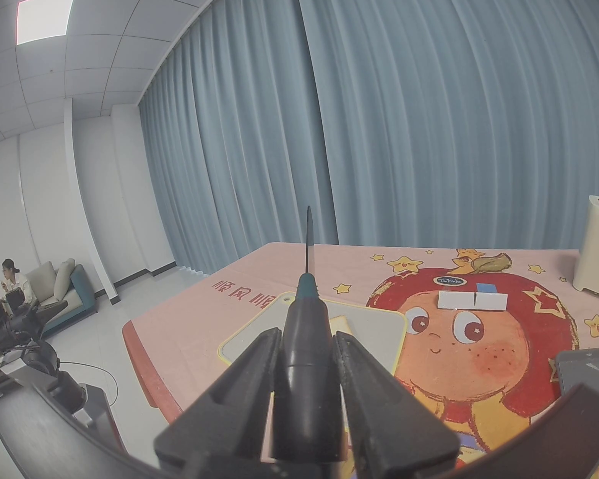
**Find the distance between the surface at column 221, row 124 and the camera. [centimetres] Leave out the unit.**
137.1

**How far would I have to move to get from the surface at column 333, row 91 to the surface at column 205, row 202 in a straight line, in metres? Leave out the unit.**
1.521

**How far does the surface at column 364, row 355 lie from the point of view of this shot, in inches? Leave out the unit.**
2.7

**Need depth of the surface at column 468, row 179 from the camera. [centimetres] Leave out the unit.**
68.0

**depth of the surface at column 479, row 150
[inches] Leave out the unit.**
24.0

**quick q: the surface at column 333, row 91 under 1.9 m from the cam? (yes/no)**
Yes.

